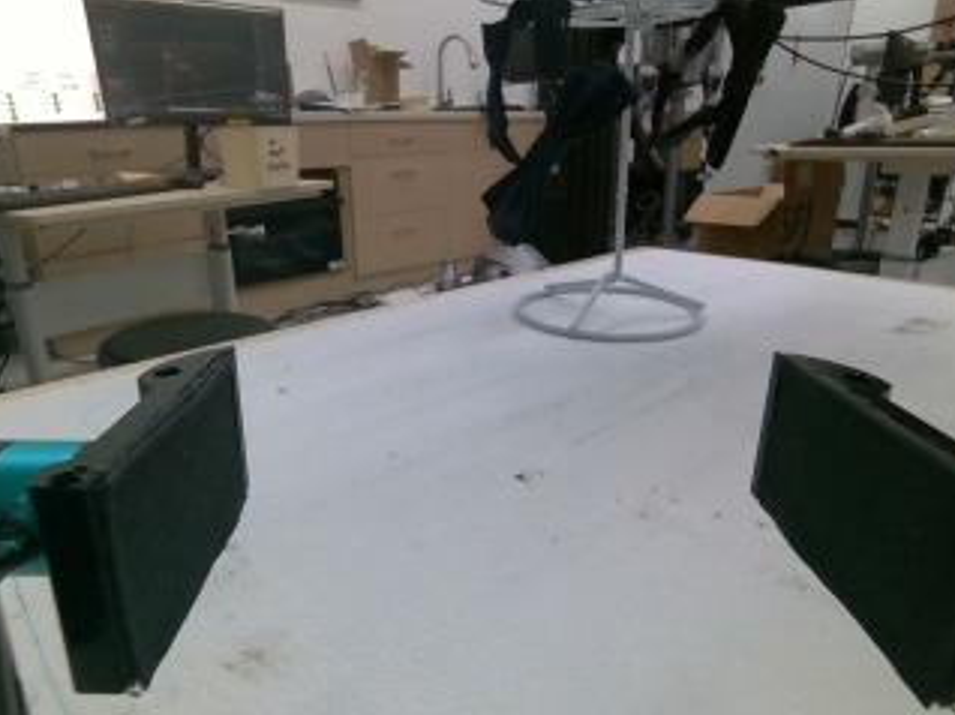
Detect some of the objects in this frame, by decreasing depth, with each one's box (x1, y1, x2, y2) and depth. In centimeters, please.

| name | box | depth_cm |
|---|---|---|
| wooden drawer cabinet | [354, 210, 447, 276] | 316.8 |
| cardboard box | [348, 39, 411, 105] | 298.5 |
| wooden drawer cabinet | [351, 156, 450, 216] | 296.4 |
| wooden drawer cabinet | [351, 123, 450, 156] | 286.7 |
| cardboard box | [685, 162, 844, 261] | 219.2 |
| cardboard box | [219, 126, 300, 189] | 155.7 |
| black stool | [96, 312, 273, 370] | 120.2 |

